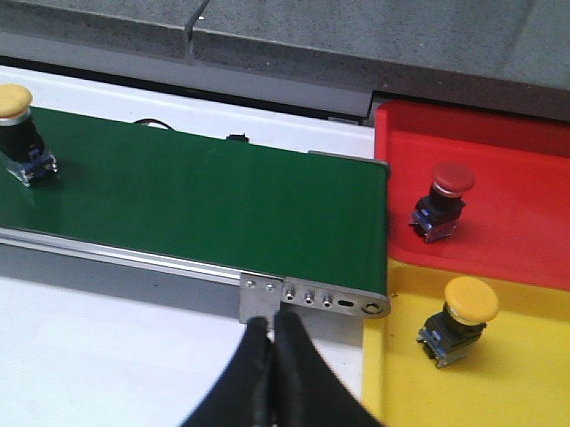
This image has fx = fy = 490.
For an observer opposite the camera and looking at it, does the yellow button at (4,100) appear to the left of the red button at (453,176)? no
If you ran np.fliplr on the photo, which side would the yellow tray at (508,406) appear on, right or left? left
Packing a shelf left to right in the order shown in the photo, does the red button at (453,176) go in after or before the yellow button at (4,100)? after
